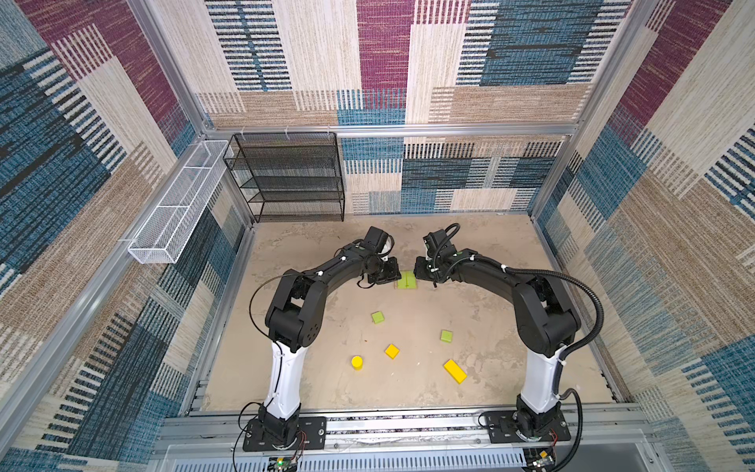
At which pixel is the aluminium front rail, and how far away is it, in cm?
(618, 439), 73.9 cm
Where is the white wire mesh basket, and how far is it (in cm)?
(170, 221), 75.3 cm
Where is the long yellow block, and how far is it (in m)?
(451, 366), 0.846 m
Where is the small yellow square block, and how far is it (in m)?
(392, 351), 0.874 m
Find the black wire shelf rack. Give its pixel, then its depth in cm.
(282, 178), 112.6 cm
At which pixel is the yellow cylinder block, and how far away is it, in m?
(358, 363), 0.839 m
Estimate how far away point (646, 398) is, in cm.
76.5
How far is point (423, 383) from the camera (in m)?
0.822
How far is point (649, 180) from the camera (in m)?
0.726
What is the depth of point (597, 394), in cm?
82.8
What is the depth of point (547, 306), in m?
0.562
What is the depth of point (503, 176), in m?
1.144
